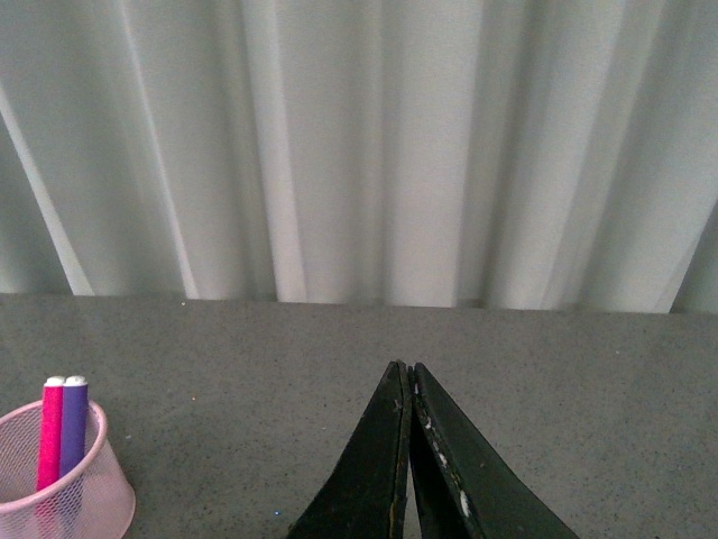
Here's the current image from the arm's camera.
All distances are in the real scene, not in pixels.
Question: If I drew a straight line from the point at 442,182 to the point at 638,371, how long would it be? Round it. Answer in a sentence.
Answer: The segment joining the point at 442,182 and the point at 638,371 has a length of 31 centimetres.

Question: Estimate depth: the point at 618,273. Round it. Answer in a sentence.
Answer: The range from the camera to the point at 618,273 is 60 centimetres.

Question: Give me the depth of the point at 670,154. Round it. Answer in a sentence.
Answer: In camera coordinates, the point at 670,154 has a depth of 51 centimetres.

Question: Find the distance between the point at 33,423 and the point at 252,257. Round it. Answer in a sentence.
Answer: The vector from the point at 33,423 to the point at 252,257 has a length of 35 centimetres.

